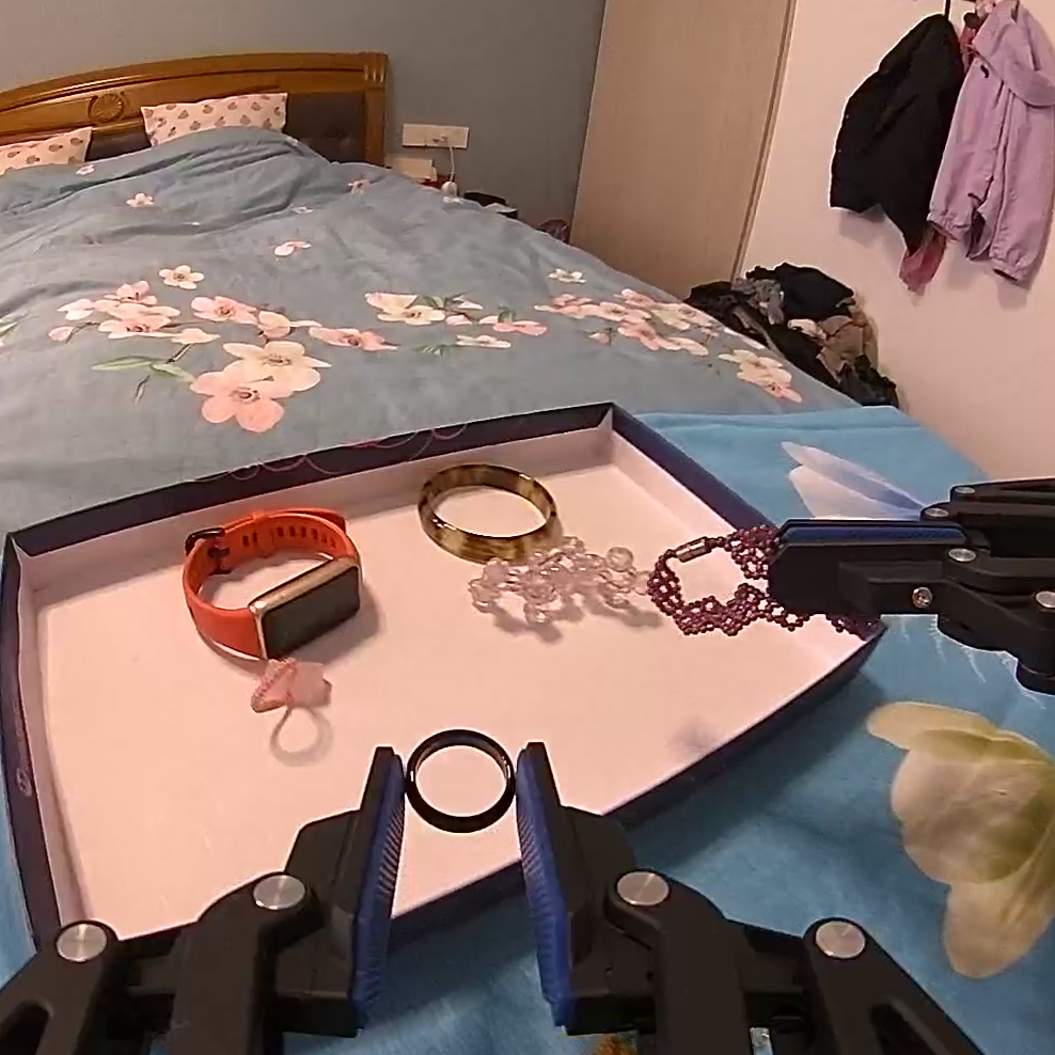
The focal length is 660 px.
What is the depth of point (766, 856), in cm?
18.3
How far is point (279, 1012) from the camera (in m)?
0.064
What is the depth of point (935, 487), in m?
0.396
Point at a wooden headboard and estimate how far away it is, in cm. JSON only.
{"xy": [344, 114], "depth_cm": 168.3}
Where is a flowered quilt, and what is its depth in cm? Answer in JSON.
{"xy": [285, 298], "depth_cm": 75.8}
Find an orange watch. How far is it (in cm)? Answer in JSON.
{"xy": [279, 620], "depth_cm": 21.2}
